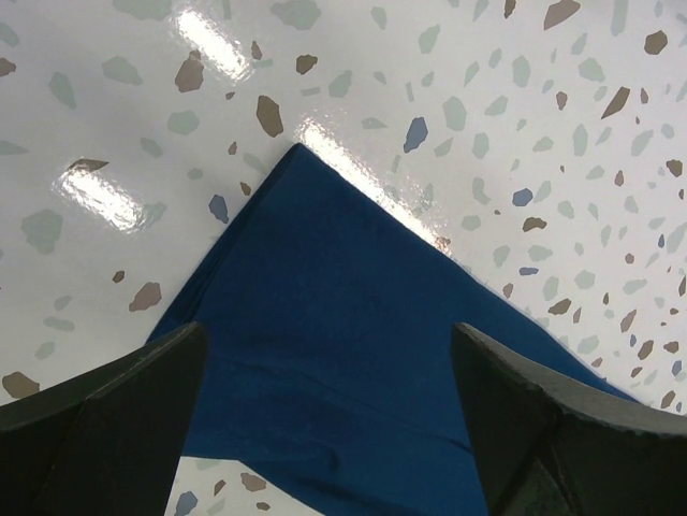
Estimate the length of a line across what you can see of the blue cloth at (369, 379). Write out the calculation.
Real size ≈ 18.4 cm
Edge pixels: (285, 490), (457, 265)
Size in pixels = sqrt((457 - 285)^2 + (490 - 265)^2) = 283 px
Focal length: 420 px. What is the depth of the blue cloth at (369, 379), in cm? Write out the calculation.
Distance from the camera = focal length * real size / size in pixels = 420 * 18.4 / 283 = 27.3 cm
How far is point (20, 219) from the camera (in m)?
0.199
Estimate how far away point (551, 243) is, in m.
0.294
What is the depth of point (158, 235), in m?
0.219
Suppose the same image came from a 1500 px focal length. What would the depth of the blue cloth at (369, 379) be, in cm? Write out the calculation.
Distance from the camera = focal length * real size / size in pixels = 1500 * 18.4 / 283 = 97.5 cm
